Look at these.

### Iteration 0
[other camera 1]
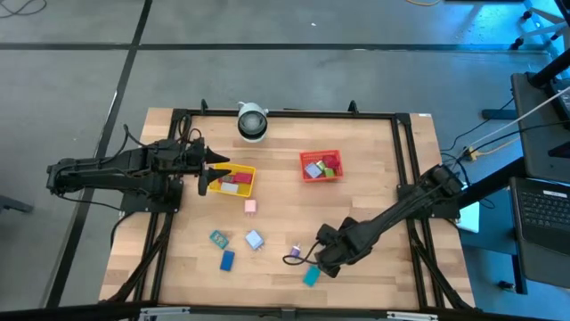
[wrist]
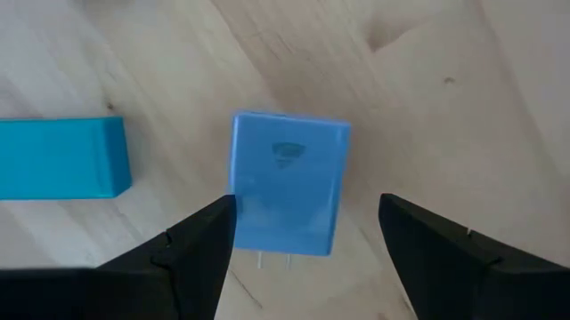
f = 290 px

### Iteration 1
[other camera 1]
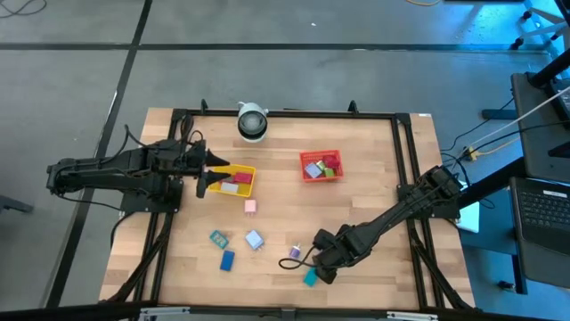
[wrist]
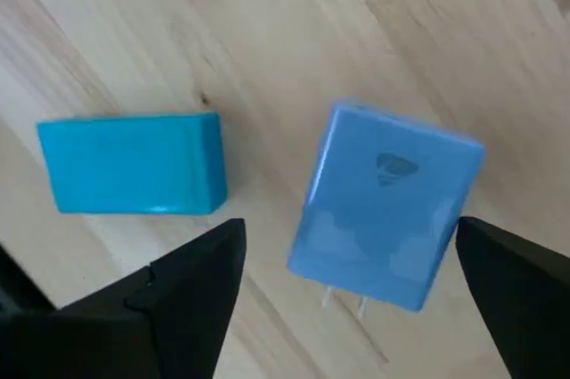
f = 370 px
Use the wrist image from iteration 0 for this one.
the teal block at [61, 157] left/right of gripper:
left
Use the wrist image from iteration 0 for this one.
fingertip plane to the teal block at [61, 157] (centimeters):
1.6
